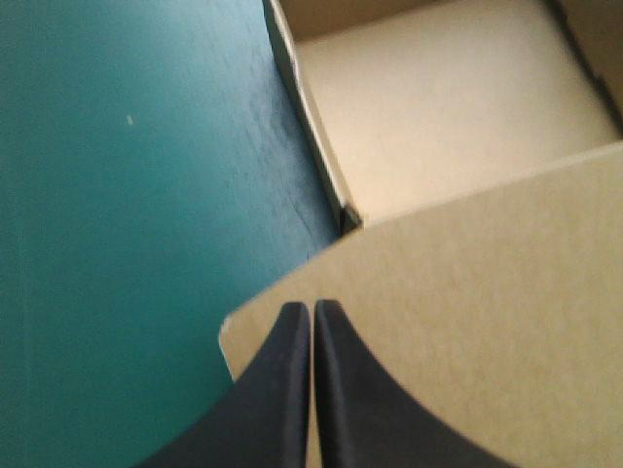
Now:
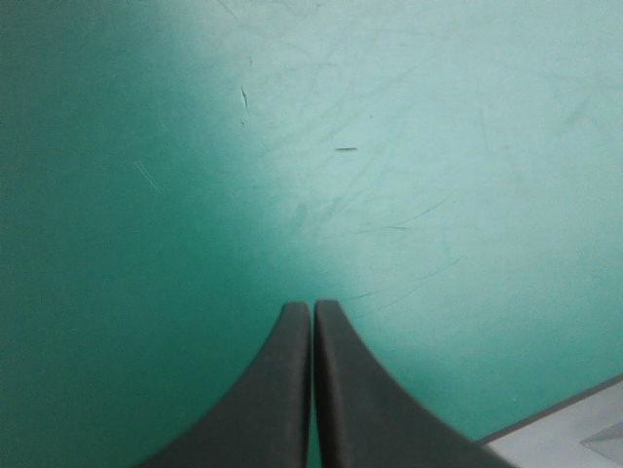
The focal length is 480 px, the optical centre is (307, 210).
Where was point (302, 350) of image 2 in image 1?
on the gripper
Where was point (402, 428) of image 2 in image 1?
on the gripper
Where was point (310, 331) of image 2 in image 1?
on the gripper
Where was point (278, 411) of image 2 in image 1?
on the gripper
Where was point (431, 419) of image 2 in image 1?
on the gripper
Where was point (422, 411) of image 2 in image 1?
on the gripper
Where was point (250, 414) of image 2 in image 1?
on the gripper
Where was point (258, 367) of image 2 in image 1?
on the gripper
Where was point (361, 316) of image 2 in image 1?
out of view
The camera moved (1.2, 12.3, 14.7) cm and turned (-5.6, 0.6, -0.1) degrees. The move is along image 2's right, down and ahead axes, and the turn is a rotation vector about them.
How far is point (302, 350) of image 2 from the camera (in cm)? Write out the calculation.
Match in image 1: it moves with the camera, so can't triangulate
Depth by eye ≈ 9.2 cm
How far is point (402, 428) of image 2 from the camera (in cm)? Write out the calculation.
Match in image 1: it moves with the camera, so can't triangulate
Depth by eye ≈ 6.7 cm
